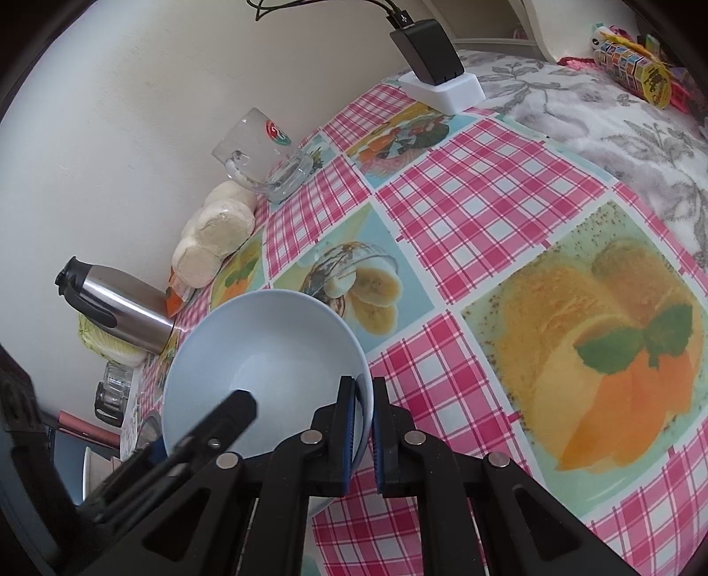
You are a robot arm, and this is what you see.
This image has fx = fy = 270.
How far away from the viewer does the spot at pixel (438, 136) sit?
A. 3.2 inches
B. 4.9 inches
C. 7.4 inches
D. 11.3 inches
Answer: C
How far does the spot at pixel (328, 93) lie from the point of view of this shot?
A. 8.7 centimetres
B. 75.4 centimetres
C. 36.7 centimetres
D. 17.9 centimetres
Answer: C
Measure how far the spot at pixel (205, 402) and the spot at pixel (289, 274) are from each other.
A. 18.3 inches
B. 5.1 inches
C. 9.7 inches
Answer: B
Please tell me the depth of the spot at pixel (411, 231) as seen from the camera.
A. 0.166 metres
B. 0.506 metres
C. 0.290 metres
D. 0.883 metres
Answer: A
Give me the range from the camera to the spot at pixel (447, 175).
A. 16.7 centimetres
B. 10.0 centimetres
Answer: A
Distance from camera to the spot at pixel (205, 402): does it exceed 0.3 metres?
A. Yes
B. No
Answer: B
